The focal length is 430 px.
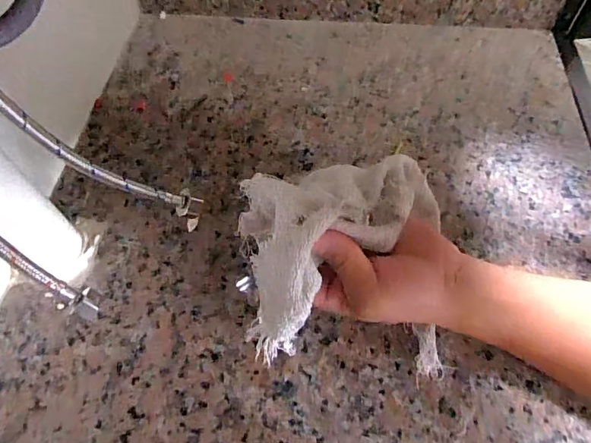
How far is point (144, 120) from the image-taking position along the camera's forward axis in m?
0.505

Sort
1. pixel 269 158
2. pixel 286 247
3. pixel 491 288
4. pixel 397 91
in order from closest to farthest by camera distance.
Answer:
pixel 286 247
pixel 491 288
pixel 269 158
pixel 397 91

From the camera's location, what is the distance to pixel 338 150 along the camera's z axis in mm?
471

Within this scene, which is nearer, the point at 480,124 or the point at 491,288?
the point at 491,288

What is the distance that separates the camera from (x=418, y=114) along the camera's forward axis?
49.6 centimetres

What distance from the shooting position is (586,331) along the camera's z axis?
0.303 m

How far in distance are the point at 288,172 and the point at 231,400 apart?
0.750ft

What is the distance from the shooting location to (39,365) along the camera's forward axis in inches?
13.91

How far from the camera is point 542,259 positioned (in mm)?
394

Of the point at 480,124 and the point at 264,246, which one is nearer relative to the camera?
the point at 264,246

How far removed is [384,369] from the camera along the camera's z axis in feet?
1.137

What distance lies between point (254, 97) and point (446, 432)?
0.395 meters

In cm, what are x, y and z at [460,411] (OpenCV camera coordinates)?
(12.5, 14.4, 32.8)

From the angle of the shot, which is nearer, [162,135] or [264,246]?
[264,246]

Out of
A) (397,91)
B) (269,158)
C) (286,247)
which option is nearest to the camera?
(286,247)

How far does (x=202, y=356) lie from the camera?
355mm

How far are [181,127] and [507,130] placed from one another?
1.193ft

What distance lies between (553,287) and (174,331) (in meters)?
0.300

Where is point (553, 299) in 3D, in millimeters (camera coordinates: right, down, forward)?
(188, 57, 317)

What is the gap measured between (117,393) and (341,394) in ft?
0.575

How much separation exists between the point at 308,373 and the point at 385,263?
11.4 centimetres

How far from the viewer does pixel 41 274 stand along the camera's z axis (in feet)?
0.951

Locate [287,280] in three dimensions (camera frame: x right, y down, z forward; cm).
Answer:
(-0.5, 3.8, 27.9)
